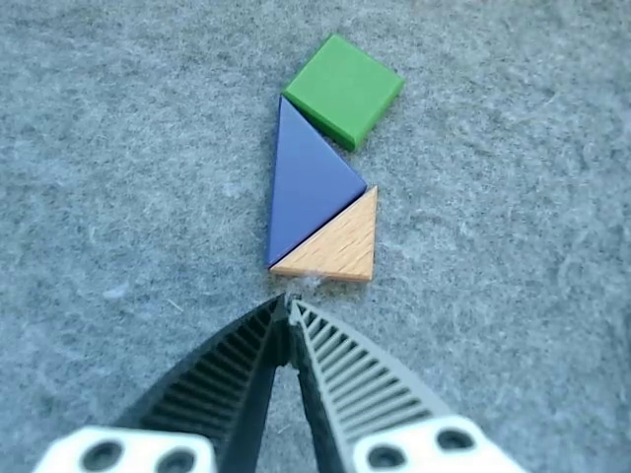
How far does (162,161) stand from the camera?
0.526ft

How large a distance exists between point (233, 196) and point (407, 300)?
7.4 cm

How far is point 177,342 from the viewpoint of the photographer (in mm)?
149

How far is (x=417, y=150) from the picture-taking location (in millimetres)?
172

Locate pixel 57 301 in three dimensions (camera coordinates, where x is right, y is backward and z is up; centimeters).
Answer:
(-8.2, -14.8, -2.3)

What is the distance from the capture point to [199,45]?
0.174 m

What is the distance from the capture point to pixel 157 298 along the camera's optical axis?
151 millimetres

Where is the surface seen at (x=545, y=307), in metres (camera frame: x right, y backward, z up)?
(0.089, -0.168, -0.028)

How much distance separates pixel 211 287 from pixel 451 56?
0.433 ft

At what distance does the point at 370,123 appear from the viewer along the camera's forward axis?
0.167m

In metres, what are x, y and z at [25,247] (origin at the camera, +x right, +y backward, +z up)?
(-0.094, -0.150, -0.005)

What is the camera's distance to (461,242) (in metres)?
0.172

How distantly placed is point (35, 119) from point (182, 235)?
0.067 metres

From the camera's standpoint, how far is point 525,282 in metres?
0.172

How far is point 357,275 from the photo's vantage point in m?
0.154

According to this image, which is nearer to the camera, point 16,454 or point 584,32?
point 16,454

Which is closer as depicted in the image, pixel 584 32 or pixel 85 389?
pixel 85 389

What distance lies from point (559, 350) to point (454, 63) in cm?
11.9

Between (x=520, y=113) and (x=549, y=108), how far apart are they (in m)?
0.014

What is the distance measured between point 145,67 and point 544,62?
16.3 centimetres
